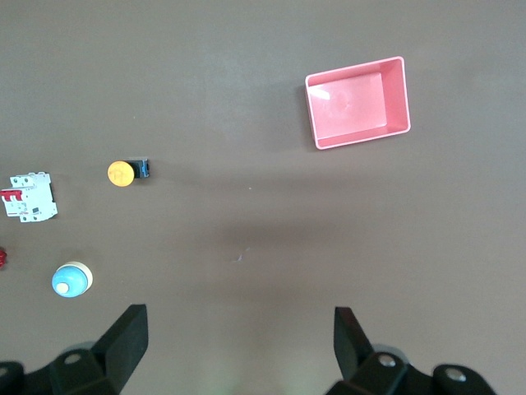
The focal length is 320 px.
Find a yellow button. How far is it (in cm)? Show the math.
Position in the image: (121, 174)
Edges: (108, 167), (133, 179)
Apparent size = √((133 - 108)² + (179 - 167)²) = 28 px
True size ≈ 4.0 cm
Depth = focal length × true size / apparent size = 320 × 4.0 / 28 = 45.7 cm
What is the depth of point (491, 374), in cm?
66.0
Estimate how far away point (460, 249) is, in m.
0.595
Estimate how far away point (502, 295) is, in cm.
61.8
